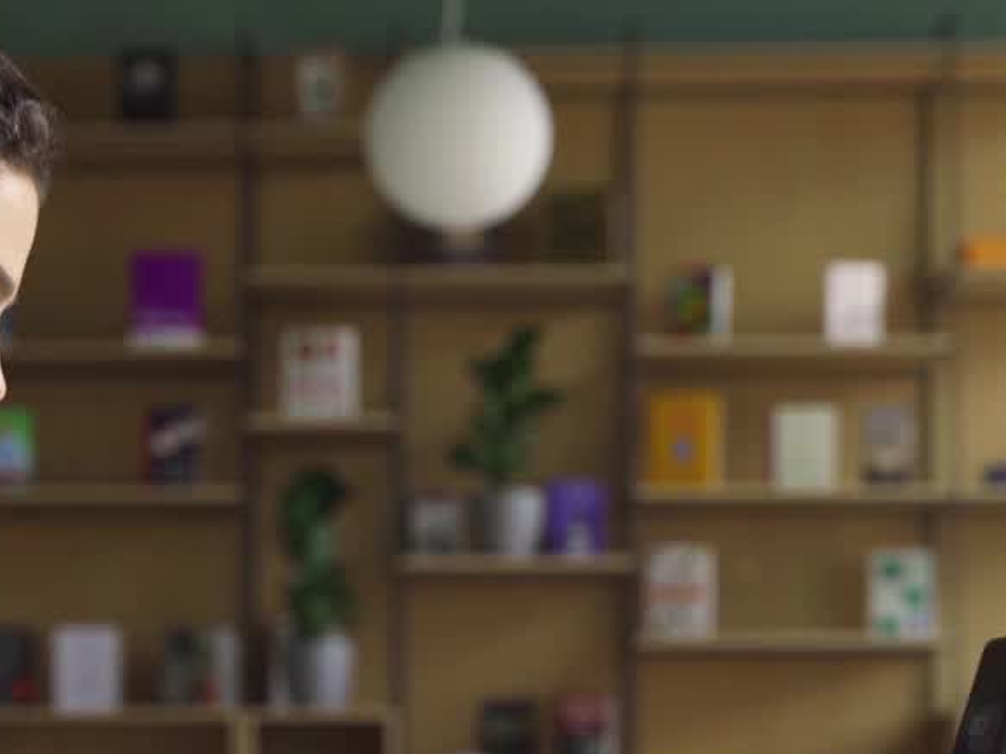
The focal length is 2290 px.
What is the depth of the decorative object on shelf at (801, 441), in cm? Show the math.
Edges: (805, 402), (805, 491)
Actual size ≈ 23.9 cm
Size in the image = 491 - 402 = 89 px
Depth = focal length * actual size / size in the image = 2290 * 23.9 / 89 = 615.0 cm
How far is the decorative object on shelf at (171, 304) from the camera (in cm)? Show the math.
Edges: (167, 249), (168, 349)
Actual size ≈ 27.4 cm
Size in the image = sqrt((168 - 167)^2 + (349 - 249)^2) = 100 px
Depth = focal length * actual size / size in the image = 2290 * 27.4 / 100 = 627.5 cm
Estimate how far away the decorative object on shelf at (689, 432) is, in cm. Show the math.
Edges: (684, 388), (684, 488)
Actual size ≈ 26.8 cm
Size in the image = 488 - 388 = 100 px
Depth = focal length * actual size / size in the image = 2290 * 26.8 / 100 = 613.7 cm
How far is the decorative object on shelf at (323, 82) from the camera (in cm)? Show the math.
Edges: (320, 51), (320, 122)
Actual size ≈ 19.8 cm
Size in the image = 122 - 51 = 71 px
Depth = focal length * actual size / size in the image = 2290 * 19.8 / 71 = 638.6 cm
